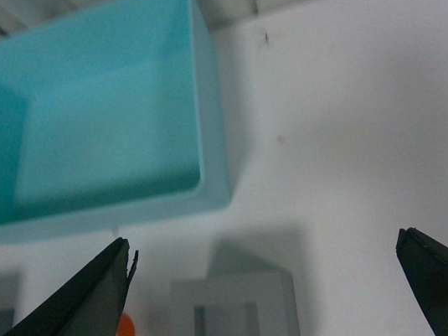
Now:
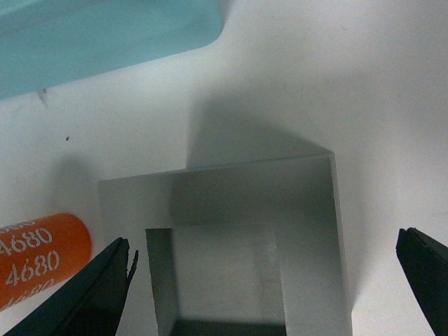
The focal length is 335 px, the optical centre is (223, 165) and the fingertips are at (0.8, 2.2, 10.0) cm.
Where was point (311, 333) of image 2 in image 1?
out of view
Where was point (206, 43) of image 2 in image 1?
[221, 208]
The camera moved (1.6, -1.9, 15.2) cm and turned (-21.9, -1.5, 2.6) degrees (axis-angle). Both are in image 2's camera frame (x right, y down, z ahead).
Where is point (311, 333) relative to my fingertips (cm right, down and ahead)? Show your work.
Match in image 1: out of view, so can't triangulate
Depth by eye ~ 11.0 cm
Right of the camera = (x - centre x) * depth / focal length = (311 - 223) * 11.0 / 335 = 2.9 cm
Down from the camera = (y - centre y) * depth / focal length = (333 - 165) * 11.0 / 335 = 5.5 cm
Offset = (right, down, depth) - fingertips = (2.9, 5.5, 11.0) - (0.8, 2.2, 10.0) = (2.1, 3.3, 1.0) cm
Between the fingers? no
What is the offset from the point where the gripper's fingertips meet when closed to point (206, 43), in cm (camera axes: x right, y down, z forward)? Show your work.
Match in image 1: (221, 208)
Lens distortion: small
With the camera's turn undone = (221, 208) rotated by (21.9, 1.5, -2.6) degrees = (229, 78)
Shift in y = 78 - 43 = 35 px
Pixels from centre = 78 - 165 = -87 px
Depth = (focal length * move down - pixels from centre * move ahead) / shift = (335 * (-1.9) - (-87) * 15.2) / 35 = (-636.5 - (-1322.4)) / 35 = 685.9 / 35 = 19.6 cm
Right of the camera = (x - centre x) * depth / focal length = (206 - 223) * 19.6 / 335 = -1.0 cm
Down from the camera = (y - centre y) * depth / focal length = (43 - 165) * 19.6 / 335 = -7.1 cm
Offset = (right, down, depth) - fingertips = (-1.0, -7.1, 19.6) - (0.8, 2.2, 10.0) = (-1.8, -9.3, 9.6) cm
Between the fingers? no
